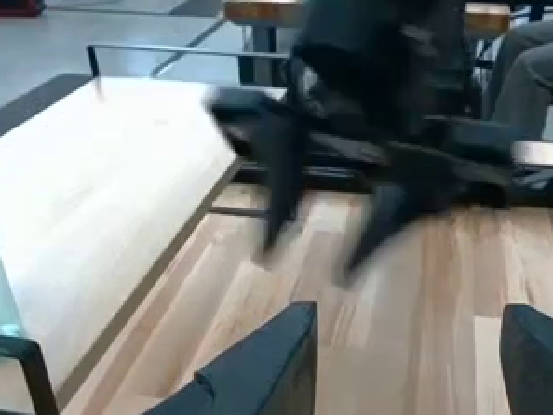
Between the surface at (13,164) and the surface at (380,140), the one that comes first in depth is the surface at (380,140).
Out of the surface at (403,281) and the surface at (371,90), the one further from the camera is the surface at (403,281).
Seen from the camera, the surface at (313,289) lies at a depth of 55 cm.
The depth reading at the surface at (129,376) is 48 cm.
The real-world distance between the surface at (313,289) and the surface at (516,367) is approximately 47 cm.
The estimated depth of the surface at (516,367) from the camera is 9 cm.
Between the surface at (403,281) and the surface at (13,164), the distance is 33 cm.
